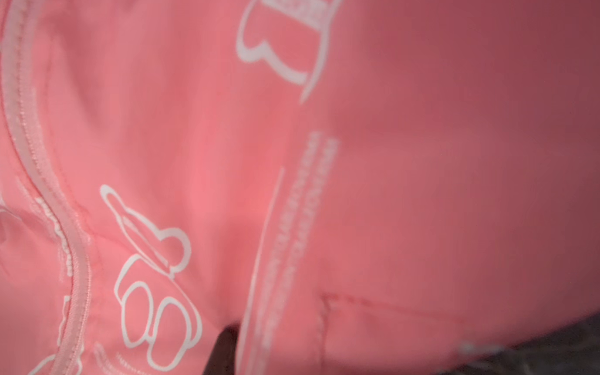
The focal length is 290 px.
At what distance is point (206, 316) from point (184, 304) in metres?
0.011

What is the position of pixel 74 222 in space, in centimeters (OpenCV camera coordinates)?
(-8.7, 1.3, 10.0)

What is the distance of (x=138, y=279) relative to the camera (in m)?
0.104

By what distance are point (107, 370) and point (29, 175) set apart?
0.261ft

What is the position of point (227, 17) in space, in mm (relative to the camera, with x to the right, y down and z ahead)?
(-17, -38, 68)

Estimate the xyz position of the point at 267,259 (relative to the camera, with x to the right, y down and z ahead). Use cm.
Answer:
(-0.8, 1.6, 6.9)

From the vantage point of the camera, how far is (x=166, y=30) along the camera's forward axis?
0.234 feet

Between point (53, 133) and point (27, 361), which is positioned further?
point (27, 361)

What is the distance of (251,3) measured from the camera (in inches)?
2.56

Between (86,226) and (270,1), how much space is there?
0.327ft

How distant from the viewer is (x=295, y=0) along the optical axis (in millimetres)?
63

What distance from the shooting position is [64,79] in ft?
0.268

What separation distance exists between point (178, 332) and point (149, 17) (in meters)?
0.095

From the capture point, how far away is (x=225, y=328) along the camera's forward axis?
0.088m

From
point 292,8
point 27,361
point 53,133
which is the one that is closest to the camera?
point 292,8

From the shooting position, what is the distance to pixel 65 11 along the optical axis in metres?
0.079

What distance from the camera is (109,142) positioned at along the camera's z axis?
0.082 metres

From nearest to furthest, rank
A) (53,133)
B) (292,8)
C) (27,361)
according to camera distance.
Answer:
(292,8), (53,133), (27,361)

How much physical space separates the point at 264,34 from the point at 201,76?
0.063 ft

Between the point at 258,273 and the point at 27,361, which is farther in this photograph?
the point at 27,361

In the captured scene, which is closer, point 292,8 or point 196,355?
point 292,8

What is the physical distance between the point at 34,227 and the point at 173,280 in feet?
0.235

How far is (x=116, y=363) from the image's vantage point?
10.8 cm
